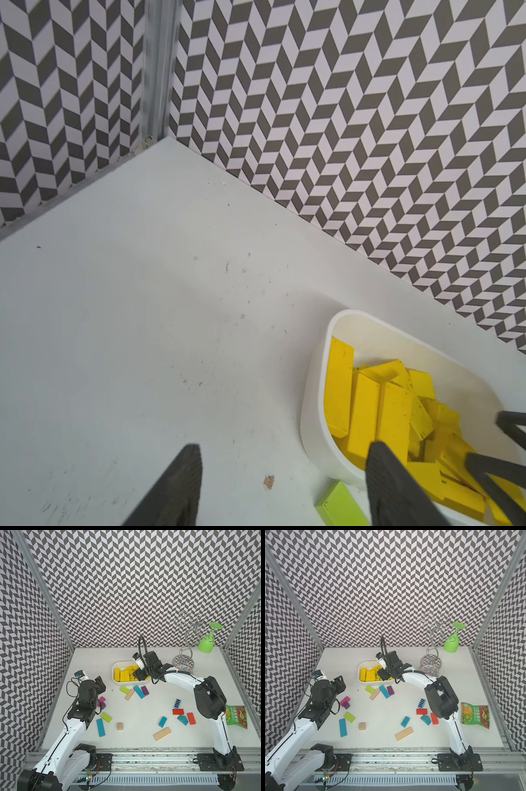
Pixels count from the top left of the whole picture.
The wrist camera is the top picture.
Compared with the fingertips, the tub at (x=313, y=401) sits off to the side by 4.1 cm to the right.
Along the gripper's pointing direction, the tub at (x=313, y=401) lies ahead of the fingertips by 12.9 cm.
